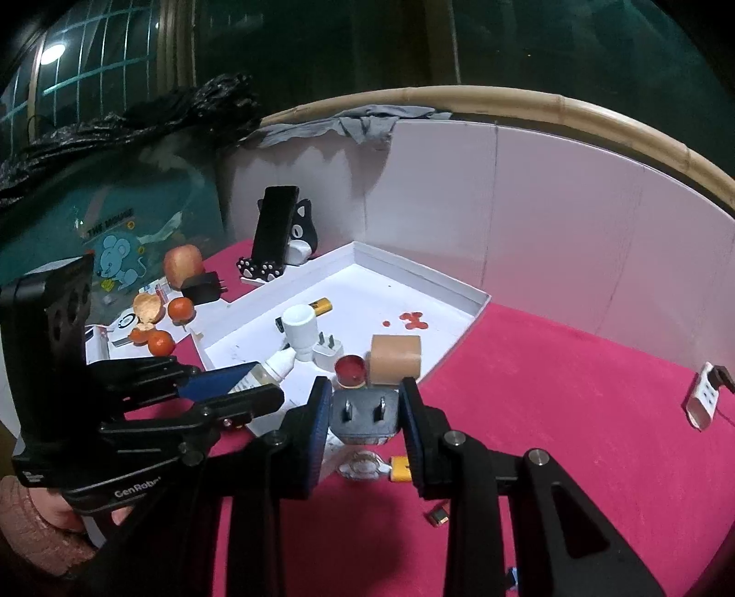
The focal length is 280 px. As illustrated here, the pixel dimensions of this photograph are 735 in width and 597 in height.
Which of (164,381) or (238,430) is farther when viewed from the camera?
(238,430)

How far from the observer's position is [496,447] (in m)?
0.214

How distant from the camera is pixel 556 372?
270mm

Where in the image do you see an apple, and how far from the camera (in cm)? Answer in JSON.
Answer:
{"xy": [183, 264], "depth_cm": 43.4}

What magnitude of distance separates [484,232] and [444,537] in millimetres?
347

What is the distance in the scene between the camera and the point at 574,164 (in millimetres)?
229

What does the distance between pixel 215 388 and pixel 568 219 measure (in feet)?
1.288

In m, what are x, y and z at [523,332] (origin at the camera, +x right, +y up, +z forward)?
(0.209, -0.029, 0.331)

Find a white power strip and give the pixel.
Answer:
(703, 399)

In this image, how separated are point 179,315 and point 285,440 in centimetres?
38.9

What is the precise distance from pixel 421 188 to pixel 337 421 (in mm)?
340

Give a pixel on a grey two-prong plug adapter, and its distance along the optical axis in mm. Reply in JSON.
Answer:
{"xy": [362, 415], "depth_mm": 107}

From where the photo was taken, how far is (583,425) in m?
0.210

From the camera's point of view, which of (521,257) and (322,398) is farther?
(521,257)

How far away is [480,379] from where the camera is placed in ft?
0.924

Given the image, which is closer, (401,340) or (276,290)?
(401,340)

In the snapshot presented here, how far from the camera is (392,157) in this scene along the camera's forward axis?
35.4 centimetres

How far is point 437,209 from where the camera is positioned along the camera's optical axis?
14.32 inches

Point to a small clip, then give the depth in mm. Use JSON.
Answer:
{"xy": [438, 516], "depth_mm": 162}

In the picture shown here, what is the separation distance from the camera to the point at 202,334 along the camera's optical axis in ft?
1.083

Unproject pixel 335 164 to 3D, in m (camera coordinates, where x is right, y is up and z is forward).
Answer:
(-0.046, 0.232, 0.408)
